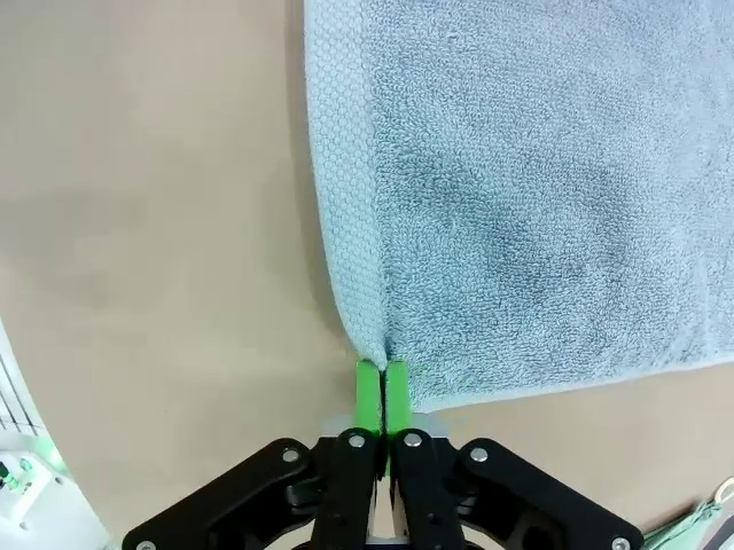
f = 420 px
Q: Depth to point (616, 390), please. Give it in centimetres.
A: Its depth is about 17.5 centimetres.
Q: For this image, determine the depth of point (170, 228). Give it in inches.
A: 5.2 inches from the camera.
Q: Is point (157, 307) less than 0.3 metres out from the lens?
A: Yep
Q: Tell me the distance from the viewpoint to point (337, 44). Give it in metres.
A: Somewhere near 0.113 metres.
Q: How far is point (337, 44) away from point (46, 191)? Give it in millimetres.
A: They're about 119 millimetres apart.
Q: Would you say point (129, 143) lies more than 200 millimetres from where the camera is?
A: Nope
